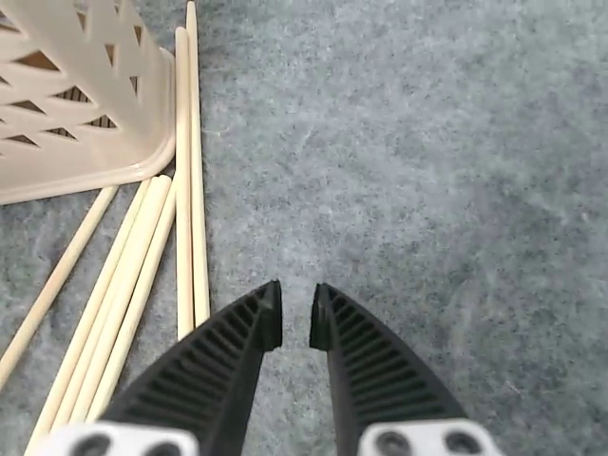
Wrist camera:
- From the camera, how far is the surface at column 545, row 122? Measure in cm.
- 17.3 centimeters
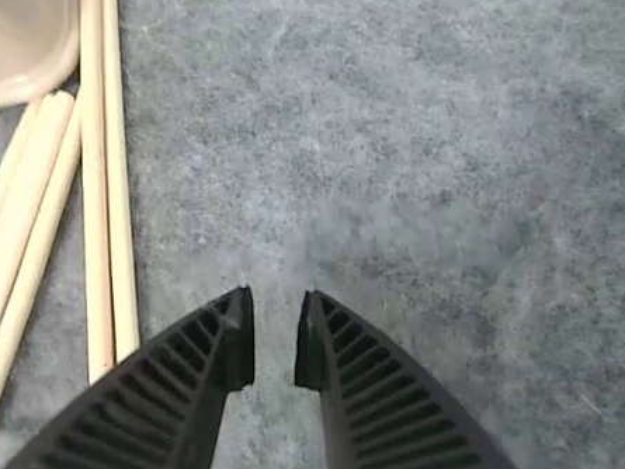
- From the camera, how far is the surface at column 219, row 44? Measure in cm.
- 18.1 centimeters
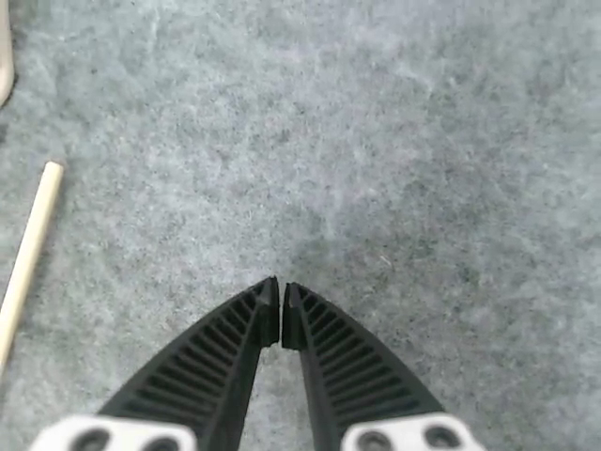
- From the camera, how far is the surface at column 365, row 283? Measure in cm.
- 14.3 centimeters
